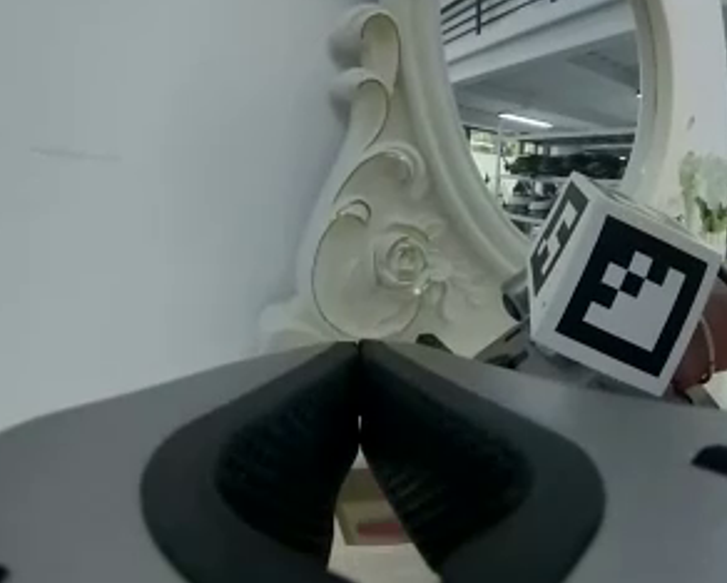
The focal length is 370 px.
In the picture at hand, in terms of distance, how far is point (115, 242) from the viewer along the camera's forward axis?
33.9 centimetres

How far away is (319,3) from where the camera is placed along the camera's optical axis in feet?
1.010

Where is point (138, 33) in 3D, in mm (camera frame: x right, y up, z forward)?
(-226, 234, 273)

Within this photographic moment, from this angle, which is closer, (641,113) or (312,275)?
(312,275)

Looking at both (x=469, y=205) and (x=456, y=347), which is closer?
(x=469, y=205)

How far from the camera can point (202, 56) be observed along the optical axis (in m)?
0.299

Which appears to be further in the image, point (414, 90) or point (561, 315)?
point (414, 90)

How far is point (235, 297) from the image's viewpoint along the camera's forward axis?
0.391 metres

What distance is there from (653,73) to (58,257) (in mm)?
886

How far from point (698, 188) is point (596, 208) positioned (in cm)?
66.6

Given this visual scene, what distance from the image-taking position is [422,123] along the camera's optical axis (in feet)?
1.065

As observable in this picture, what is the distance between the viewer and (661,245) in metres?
0.129

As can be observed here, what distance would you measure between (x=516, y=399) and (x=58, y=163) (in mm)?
416

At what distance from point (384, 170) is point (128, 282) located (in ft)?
0.920

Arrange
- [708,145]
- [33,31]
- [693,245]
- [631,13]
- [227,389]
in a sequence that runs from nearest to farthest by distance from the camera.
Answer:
[227,389] < [693,245] < [33,31] < [631,13] < [708,145]

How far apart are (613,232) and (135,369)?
1.420 feet

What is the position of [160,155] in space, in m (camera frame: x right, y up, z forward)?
(-0.200, 0.121, 0.324)

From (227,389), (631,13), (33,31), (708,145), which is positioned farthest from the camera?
(708,145)

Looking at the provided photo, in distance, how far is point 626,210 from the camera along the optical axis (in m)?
0.130

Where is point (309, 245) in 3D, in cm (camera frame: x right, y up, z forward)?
(-4.8, 4.0, 33.9)

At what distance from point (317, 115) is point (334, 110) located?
0.019 m

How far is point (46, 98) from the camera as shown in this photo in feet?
0.884

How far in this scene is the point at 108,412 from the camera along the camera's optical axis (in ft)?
0.241
